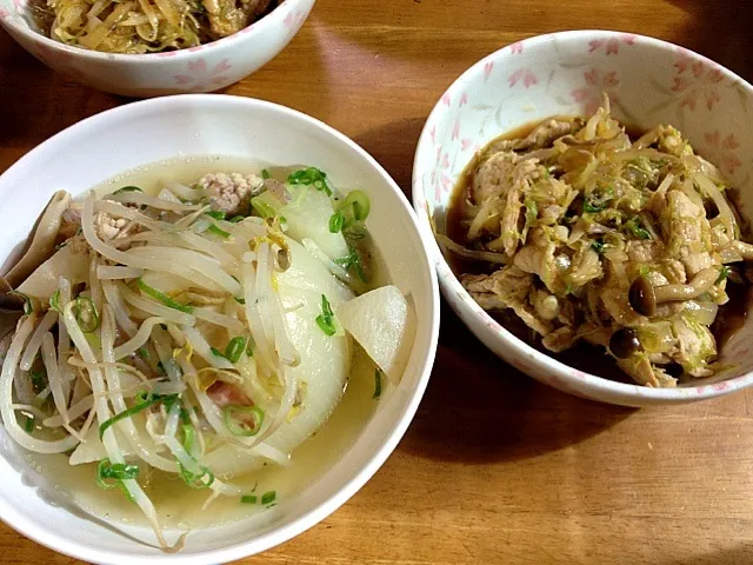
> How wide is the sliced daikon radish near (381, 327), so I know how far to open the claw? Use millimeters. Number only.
26
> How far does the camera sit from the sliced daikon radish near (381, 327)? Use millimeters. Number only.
438
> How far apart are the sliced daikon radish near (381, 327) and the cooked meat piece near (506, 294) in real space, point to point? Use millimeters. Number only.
64
